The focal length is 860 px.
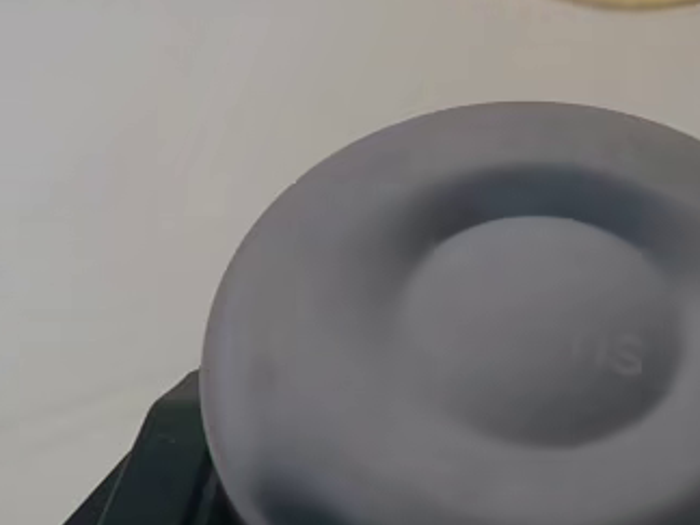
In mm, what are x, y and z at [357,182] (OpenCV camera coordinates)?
(1, -7, 71)

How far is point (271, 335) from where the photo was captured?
0.209 ft

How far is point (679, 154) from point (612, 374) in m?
0.02

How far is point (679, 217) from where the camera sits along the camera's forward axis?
6.5cm

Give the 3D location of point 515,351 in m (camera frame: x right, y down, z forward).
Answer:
(0.012, 0.006, 0.060)

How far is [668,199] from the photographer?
6.6cm

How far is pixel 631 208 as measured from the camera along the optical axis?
0.07 metres

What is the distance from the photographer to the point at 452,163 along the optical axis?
0.07 metres

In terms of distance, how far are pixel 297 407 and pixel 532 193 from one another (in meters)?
0.03

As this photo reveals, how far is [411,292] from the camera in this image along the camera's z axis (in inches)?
2.54

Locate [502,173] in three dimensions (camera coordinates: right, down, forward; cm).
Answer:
(1.3, -0.7, 7.0)

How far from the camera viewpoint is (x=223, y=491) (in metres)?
0.06

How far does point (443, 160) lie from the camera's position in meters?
0.07

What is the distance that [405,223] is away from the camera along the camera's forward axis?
0.07m

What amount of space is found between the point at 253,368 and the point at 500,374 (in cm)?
1.8

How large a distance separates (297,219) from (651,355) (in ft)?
0.10
